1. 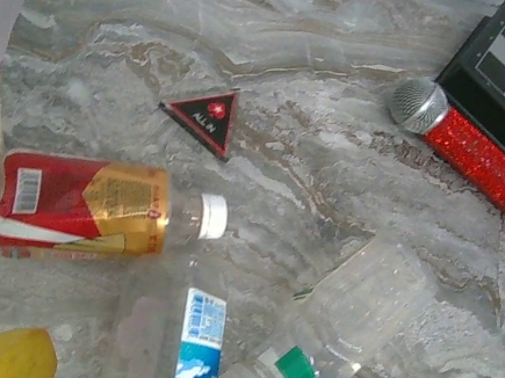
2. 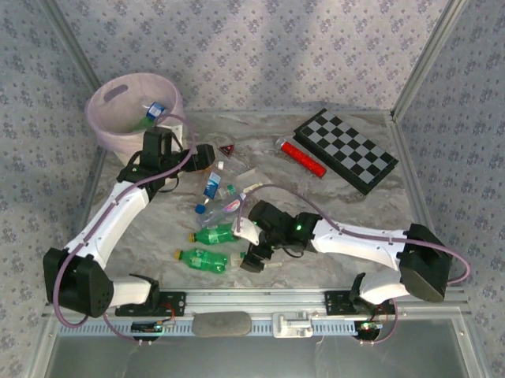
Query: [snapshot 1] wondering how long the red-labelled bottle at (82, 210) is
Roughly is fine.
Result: Looks like 128 mm.
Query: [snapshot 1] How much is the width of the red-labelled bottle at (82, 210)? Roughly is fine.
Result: My estimate is 54 mm.
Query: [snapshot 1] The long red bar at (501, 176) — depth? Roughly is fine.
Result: The long red bar at (501, 176) sits about 428 mm away.
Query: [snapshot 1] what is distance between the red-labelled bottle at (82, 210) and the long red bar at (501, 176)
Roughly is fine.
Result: Just about 366 mm.
